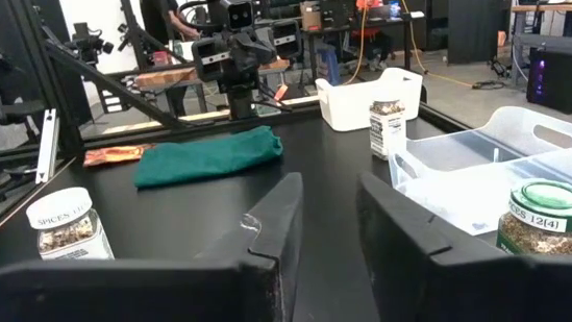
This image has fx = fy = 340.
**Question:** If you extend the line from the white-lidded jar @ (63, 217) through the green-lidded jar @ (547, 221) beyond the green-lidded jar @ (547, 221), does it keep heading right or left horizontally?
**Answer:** Right.

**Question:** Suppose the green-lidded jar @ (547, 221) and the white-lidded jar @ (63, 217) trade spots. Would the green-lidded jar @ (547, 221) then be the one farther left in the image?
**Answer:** Yes.

